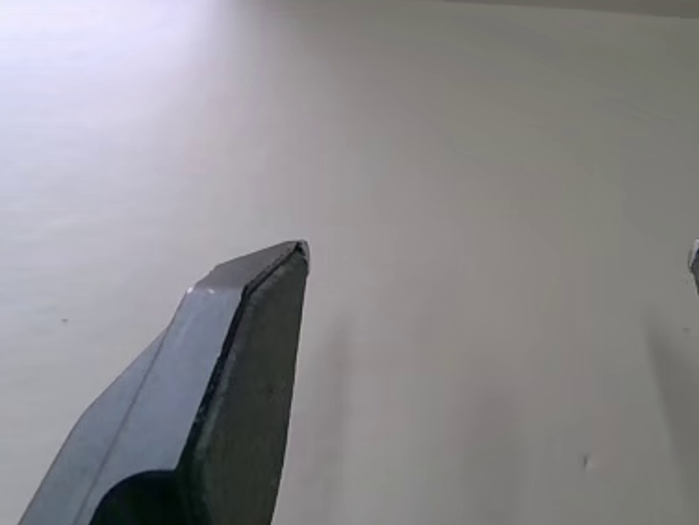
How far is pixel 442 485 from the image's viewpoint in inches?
4.15

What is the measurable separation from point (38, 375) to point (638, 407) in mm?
94

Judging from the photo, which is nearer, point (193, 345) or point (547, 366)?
point (193, 345)

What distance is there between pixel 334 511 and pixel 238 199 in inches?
2.75

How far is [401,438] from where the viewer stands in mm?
111

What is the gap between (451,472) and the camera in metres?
0.107

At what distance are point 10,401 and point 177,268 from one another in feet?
0.113

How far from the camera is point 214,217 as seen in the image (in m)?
0.147

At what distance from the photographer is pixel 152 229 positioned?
0.146 m

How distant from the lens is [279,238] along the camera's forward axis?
0.142m

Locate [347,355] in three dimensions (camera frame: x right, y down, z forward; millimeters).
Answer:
(0, 15, 122)

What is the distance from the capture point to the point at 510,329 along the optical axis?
0.125m

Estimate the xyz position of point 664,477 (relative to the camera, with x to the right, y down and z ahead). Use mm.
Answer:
(45, 31, 101)

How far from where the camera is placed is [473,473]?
0.106m

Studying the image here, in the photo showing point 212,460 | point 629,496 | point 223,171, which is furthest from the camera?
point 223,171

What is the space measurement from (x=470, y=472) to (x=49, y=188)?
4.03 inches

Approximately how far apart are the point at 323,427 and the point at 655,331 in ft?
0.191

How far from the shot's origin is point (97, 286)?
136 mm

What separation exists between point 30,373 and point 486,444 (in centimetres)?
7.2

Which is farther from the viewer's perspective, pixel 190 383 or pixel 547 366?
pixel 547 366

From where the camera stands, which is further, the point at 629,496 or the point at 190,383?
the point at 629,496

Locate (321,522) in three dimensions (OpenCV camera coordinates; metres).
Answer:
(-0.004, 0.035, 0.101)

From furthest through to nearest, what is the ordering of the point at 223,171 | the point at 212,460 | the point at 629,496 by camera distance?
the point at 223,171
the point at 629,496
the point at 212,460
